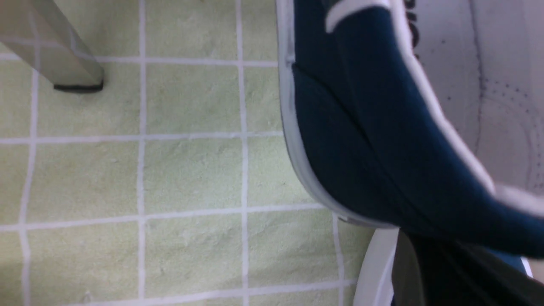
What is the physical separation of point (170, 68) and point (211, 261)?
96mm

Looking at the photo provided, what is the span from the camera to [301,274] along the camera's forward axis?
0.190m

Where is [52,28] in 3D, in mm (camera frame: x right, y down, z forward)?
(-72, -42, 125)

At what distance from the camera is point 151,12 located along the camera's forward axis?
0.190 m

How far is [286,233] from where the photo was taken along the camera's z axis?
0.191 m

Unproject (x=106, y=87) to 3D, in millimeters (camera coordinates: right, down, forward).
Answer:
(-79, -33, 182)

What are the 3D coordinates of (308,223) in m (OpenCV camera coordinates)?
(0.017, 0.033, 0.194)

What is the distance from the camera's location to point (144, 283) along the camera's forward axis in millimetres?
175

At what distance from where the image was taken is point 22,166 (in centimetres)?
17.0

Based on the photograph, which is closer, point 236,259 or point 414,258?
point 414,258

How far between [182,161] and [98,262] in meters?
0.058

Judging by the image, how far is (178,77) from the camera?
0.621 ft

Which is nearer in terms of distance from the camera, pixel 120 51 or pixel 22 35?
pixel 22 35

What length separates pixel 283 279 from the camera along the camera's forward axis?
0.188 meters

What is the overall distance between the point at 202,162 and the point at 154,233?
1.56 inches

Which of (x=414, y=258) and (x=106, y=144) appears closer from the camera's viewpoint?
(x=414, y=258)

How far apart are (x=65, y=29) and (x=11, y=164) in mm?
74

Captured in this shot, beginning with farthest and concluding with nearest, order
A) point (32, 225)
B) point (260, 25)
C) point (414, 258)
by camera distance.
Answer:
point (260, 25) > point (32, 225) > point (414, 258)

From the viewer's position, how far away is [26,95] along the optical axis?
174mm

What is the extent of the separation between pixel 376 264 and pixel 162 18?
0.163m

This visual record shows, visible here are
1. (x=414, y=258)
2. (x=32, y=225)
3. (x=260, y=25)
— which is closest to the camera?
(x=414, y=258)

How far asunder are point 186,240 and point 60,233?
0.054 metres

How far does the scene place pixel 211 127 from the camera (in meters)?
0.189
